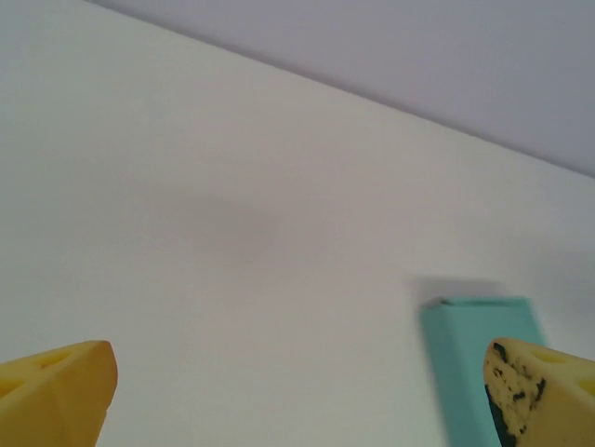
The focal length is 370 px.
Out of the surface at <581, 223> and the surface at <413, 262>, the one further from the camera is the surface at <581, 223>.
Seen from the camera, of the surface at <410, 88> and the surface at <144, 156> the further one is the surface at <410, 88>.
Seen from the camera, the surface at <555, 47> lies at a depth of forty-one centimetres.
